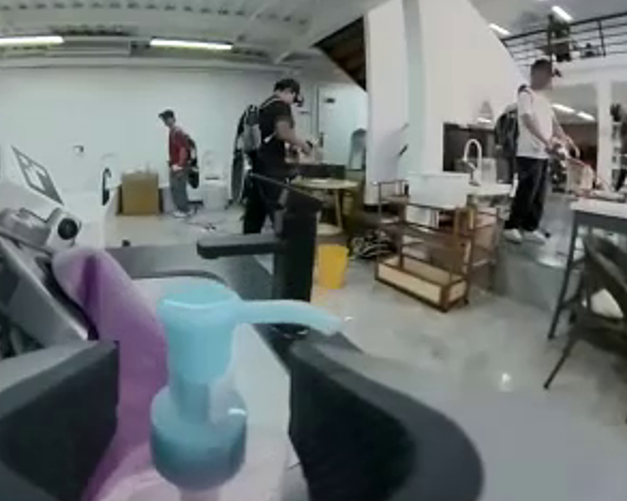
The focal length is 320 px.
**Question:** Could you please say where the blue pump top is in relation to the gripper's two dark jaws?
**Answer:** Between the two jaws

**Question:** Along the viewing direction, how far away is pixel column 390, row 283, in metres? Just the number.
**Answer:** 2.65

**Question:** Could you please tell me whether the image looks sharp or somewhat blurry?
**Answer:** Somewhat blurry

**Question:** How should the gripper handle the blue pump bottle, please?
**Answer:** Grip it gently below the pump head and keep it upright so that nothing spills or gets squeezed out.

